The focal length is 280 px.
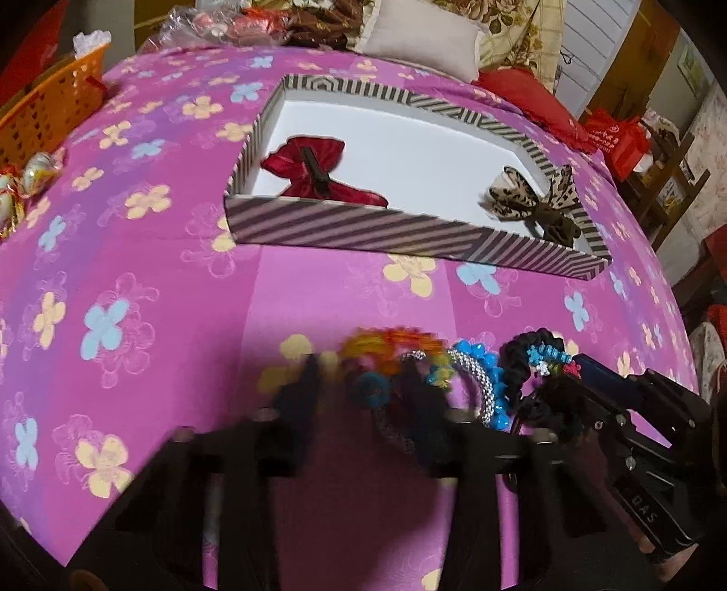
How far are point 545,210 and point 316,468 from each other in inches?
10.43

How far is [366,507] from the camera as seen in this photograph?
0.100 meters

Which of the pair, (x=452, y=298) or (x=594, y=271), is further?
(x=594, y=271)

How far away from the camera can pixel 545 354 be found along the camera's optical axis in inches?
5.56

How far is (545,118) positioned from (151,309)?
34.84 inches

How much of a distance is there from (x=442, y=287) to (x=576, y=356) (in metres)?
0.103

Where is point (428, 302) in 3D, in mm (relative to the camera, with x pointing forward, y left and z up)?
(161, -40, -3)

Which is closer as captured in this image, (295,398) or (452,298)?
(295,398)

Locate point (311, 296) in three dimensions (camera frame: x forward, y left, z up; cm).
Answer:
(14.7, 2.5, 0.1)

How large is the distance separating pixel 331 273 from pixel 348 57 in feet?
1.821

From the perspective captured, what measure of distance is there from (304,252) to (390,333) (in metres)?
0.070

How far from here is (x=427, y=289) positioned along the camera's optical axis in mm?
165

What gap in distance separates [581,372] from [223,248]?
0.758 feet

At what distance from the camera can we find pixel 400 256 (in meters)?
0.174

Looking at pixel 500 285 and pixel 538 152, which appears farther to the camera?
pixel 538 152

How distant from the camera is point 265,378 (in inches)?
4.76

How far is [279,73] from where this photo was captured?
32.0 centimetres

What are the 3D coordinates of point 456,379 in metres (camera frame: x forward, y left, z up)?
(0.140, -0.052, -0.044)

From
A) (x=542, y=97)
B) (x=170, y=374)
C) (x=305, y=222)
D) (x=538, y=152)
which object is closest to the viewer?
(x=170, y=374)

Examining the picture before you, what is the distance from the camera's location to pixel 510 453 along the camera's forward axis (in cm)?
6.3

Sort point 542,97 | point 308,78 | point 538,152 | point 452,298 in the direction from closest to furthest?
point 452,298 < point 308,78 < point 538,152 < point 542,97

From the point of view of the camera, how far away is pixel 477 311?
16.6cm

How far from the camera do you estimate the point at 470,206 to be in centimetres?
21.8
